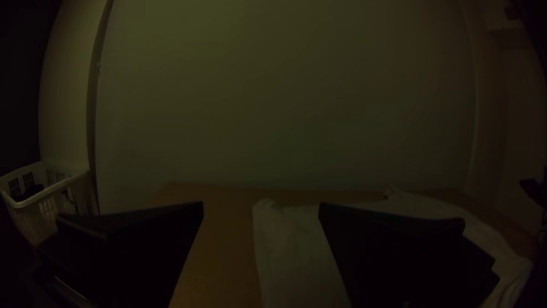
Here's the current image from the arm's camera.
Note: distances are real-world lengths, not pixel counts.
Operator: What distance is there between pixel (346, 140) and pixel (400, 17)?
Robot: 576 millimeters
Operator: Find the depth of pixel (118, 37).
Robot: 464 millimeters
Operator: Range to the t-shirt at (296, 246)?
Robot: 301 millimeters
